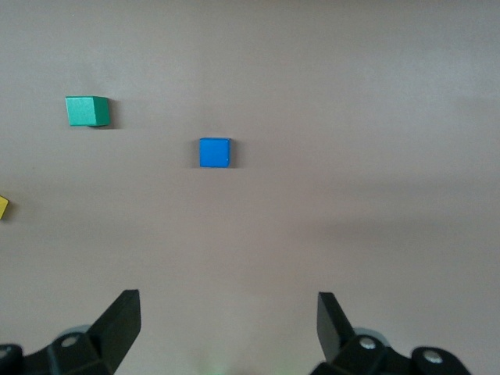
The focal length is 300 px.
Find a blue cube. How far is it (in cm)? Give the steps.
Position in the image: (214, 152)
Edge pixels: (199, 152), (230, 152)
Size in pixels = 230 − 199 = 31 px
Physical size ≈ 5.5 cm
Distance = focal length × physical size ÷ size in pixels = 300 × 5.5 ÷ 31 = 53.2 cm
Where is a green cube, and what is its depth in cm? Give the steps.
Position in the image: (87, 111)
Edge pixels: (87, 96), (87, 126)
Size in pixels = 126 − 96 = 30 px
Physical size ≈ 4.9 cm
Distance = focal length × physical size ÷ size in pixels = 300 × 4.9 ÷ 30 = 49.0 cm
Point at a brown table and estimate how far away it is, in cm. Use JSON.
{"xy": [375, 117], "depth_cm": 55.6}
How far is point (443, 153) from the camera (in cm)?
56.8
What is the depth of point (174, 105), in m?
0.556
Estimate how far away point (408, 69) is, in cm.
53.6
